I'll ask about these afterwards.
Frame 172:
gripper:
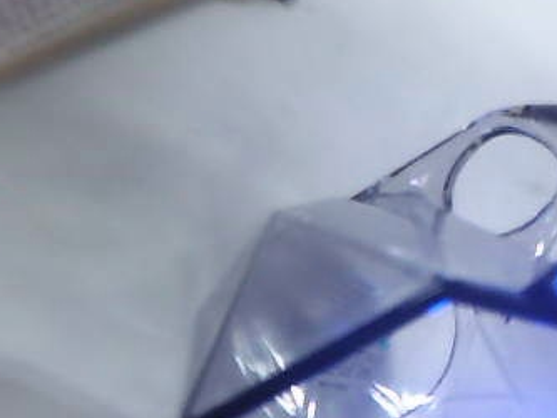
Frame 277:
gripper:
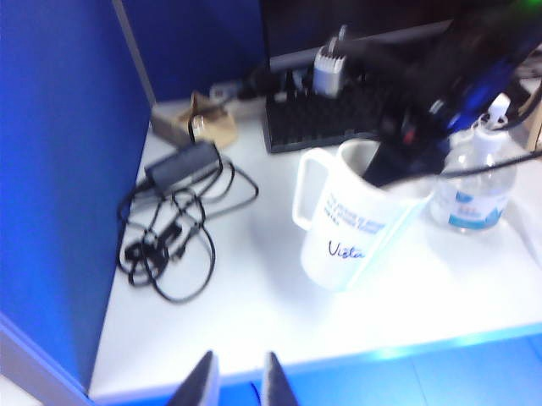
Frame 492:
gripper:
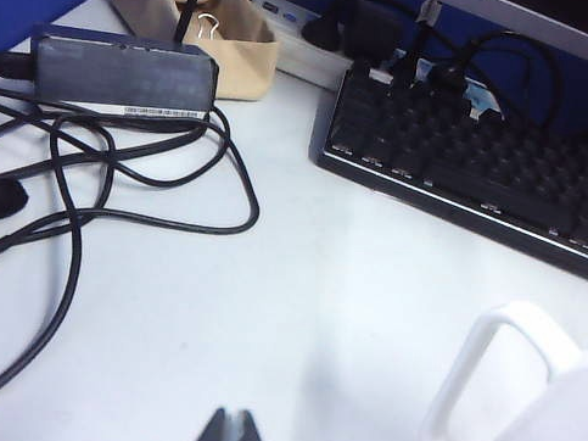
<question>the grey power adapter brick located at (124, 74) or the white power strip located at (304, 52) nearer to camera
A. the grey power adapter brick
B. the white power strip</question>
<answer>A</answer>
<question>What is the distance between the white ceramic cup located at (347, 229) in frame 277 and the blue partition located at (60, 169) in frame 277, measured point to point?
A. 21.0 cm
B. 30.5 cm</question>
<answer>B</answer>
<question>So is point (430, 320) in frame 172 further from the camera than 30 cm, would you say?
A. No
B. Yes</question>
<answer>A</answer>
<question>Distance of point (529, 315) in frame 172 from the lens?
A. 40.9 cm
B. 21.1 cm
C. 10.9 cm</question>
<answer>B</answer>
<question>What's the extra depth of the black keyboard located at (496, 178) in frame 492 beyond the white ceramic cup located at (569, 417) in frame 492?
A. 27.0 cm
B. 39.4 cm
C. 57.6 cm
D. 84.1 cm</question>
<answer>A</answer>
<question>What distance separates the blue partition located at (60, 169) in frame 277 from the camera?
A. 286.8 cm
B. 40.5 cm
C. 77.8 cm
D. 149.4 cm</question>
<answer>B</answer>
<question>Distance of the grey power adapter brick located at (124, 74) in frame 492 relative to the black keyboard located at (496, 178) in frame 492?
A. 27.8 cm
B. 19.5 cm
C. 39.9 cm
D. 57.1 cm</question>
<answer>A</answer>
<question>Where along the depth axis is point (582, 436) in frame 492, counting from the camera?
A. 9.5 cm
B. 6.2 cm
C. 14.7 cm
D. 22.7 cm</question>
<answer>C</answer>
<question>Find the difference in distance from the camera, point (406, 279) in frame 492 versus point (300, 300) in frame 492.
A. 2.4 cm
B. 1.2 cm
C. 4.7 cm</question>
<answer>C</answer>
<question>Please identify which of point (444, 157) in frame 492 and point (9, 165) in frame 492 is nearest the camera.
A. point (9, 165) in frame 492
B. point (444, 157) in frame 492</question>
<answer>A</answer>
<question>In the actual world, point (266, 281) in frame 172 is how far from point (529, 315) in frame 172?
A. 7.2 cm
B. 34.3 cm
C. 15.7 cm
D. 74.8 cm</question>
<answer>A</answer>
